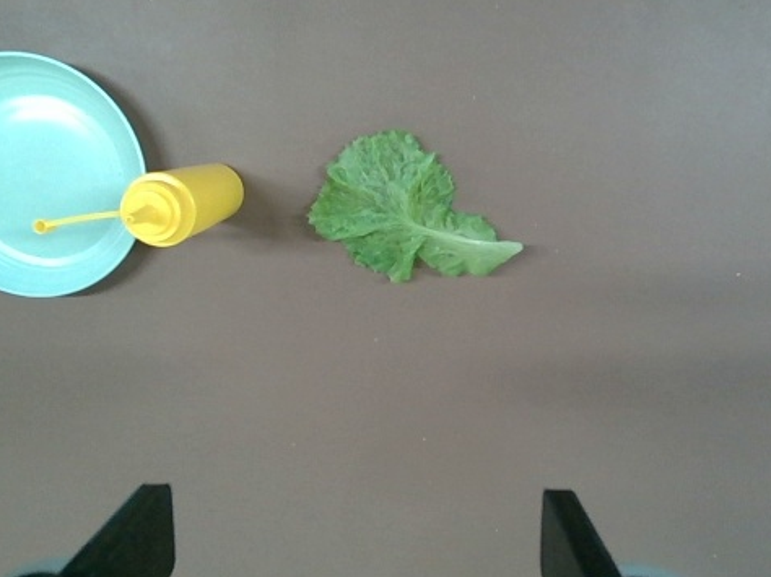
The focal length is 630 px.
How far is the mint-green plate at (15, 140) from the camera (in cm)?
53.4
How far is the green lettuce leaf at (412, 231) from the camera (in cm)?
52.8
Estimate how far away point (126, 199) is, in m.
0.389
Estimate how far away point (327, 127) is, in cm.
52.6
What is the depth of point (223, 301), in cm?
55.9
